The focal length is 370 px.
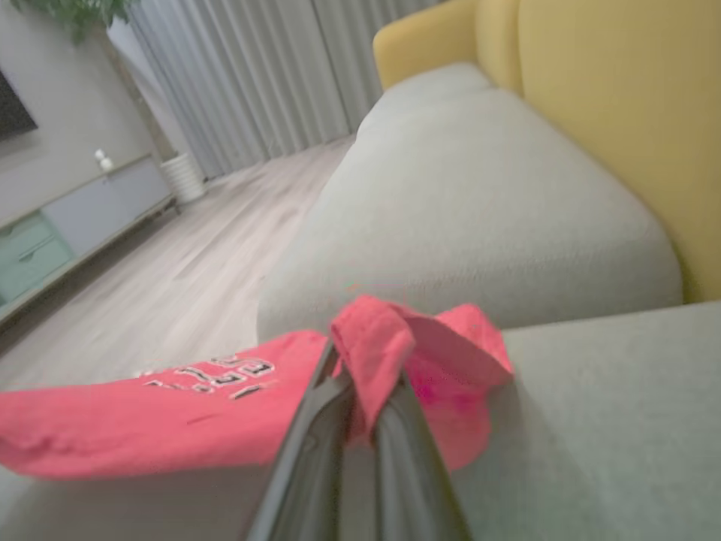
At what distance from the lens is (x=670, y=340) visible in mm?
243

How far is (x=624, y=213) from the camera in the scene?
1.461 feet

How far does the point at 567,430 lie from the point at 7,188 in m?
2.989

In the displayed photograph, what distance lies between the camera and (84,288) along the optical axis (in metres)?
2.164

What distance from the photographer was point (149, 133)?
3.346 m

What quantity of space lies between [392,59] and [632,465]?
2.725m

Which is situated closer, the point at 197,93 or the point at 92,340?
the point at 92,340

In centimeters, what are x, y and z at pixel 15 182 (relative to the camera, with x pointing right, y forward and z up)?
(-208.8, 218.8, 53.8)

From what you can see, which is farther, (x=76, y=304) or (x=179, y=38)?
(x=179, y=38)

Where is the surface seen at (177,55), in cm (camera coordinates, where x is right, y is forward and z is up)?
(-165.4, 342.9, 194.3)

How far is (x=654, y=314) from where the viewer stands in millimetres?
280

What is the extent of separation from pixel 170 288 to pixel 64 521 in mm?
1589

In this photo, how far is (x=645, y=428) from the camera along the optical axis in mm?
189

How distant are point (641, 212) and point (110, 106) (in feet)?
12.101

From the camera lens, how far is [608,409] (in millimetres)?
206

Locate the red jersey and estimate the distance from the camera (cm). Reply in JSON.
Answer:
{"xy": [122, 421], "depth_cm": 18.0}

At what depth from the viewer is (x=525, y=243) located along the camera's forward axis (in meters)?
0.446
